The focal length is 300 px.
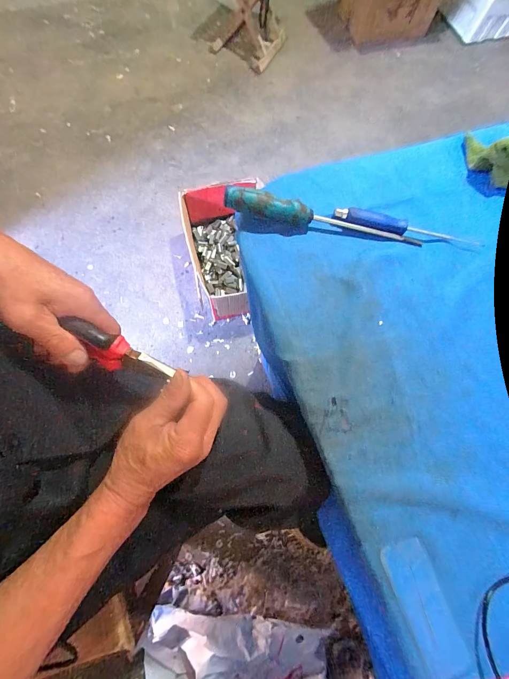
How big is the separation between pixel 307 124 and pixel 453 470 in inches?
57.45

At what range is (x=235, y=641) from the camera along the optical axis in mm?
660

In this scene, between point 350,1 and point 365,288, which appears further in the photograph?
point 350,1

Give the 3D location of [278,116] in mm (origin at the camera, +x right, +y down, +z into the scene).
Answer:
(106, -971, 1318)

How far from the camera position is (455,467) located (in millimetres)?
305

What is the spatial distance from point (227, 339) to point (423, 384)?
2.428 feet

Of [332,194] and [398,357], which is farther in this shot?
[332,194]

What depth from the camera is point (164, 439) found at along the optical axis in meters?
0.273

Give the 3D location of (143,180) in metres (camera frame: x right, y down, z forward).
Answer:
(-0.428, -0.612, 1.167)

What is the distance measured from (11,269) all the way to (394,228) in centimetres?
41.0

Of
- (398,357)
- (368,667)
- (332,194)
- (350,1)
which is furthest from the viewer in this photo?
(350,1)

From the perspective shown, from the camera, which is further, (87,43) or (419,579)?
(87,43)

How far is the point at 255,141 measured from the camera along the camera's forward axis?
130.3cm

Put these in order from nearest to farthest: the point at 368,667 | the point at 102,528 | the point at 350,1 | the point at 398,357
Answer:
the point at 102,528
the point at 398,357
the point at 368,667
the point at 350,1

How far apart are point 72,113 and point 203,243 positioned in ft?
2.827

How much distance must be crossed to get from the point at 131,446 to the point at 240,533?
706mm

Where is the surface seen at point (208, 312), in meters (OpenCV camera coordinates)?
(-0.155, -0.091, 1.023)

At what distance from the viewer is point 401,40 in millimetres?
1478

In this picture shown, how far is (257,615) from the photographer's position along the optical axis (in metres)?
0.717

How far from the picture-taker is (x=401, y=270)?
0.371 metres

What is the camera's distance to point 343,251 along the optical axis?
14.54 inches

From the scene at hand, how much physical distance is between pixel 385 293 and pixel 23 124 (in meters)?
1.623

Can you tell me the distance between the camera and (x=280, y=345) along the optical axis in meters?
0.335
